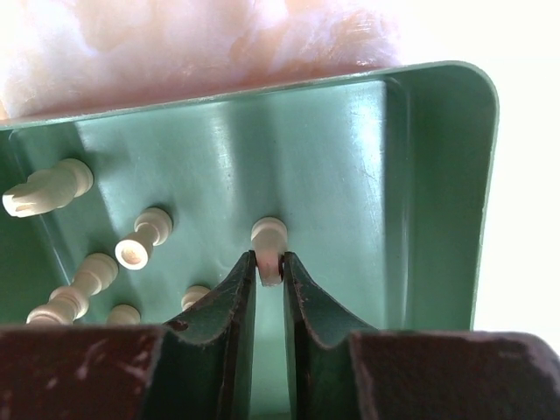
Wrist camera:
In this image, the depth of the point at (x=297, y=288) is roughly 10.1 centimetres.
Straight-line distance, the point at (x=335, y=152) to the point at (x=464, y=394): 12.9 centimetres.
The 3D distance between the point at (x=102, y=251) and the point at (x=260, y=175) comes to 8.9 centimetres.
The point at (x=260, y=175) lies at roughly 15.6 centimetres from the camera.
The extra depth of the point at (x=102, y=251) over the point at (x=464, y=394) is 14.0 centimetres.
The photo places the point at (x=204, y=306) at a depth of 8.7 centimetres.
